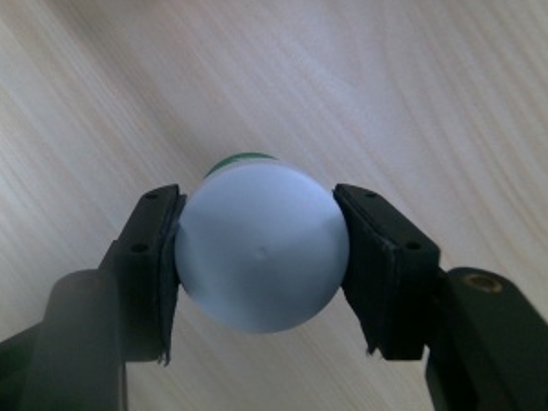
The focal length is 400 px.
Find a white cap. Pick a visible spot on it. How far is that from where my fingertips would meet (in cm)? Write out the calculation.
Where the fingertips would meet: pixel (252, 215), depth ~ 11.2 cm
White cap: pixel (261, 246), depth ~ 8.6 cm
Forward = object depth - fingertip depth = 8.6 - 11.2 = -2.6 cm
Right of the fingertips ~ 0.0 cm
Down from the fingertips ~ 0.5 cm
Straight-line distance = sqrt(forward**2 + right**2 + down**2) = sqrt((-2.6)**2 + 0.0**2 + 0.5**2) = 2.6 cm
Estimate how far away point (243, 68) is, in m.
0.178
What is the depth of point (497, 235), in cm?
19.1
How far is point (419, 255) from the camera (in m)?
0.071
